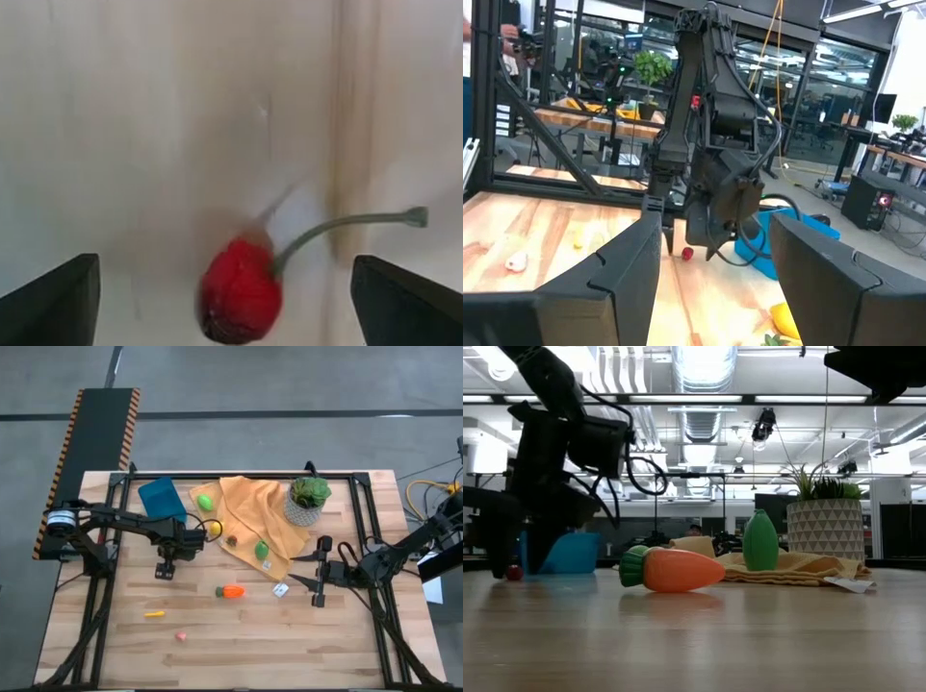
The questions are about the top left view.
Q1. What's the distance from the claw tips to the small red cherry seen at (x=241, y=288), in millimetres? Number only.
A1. 7

